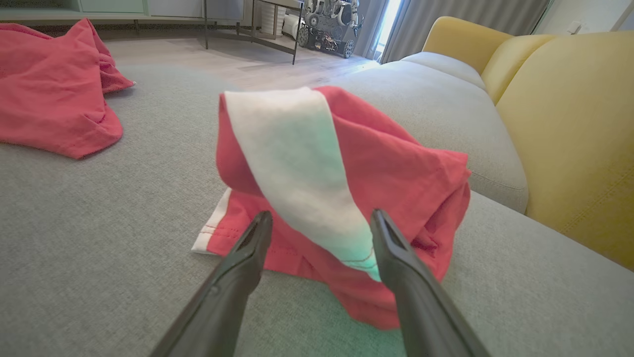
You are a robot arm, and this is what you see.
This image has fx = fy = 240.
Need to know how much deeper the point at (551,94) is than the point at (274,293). 0.513 m.
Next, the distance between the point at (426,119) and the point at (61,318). 0.625 m.
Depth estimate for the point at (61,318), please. 0.117 m.
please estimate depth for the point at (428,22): 2.887 m.
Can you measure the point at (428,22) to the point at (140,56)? 3.083 m.
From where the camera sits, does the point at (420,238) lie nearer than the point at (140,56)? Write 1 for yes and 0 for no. 1
